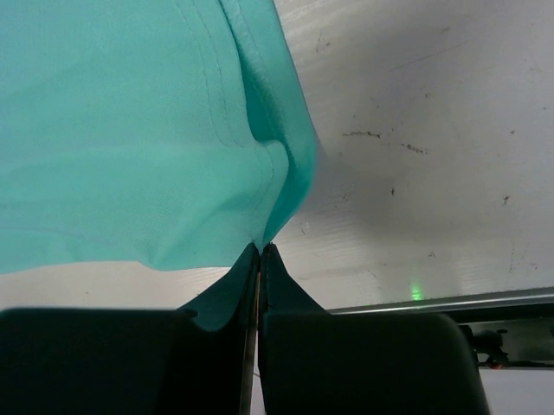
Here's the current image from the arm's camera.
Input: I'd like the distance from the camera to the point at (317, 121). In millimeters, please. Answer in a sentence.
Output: Looking through the camera, the point at (317, 121) is about 139 mm away.
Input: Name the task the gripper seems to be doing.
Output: folding or moving a cloth
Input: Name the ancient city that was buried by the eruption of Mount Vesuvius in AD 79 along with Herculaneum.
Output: The city of Pompeii was buried by that eruption.
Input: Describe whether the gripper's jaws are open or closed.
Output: The jaws are closed, with their tips together at the edge of the fabric.
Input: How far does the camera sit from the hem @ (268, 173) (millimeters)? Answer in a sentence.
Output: The image puts the hem @ (268, 173) at a depth of 156 mm.
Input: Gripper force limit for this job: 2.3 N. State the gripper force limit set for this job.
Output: 2.3 N
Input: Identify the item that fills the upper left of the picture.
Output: a teal cloth
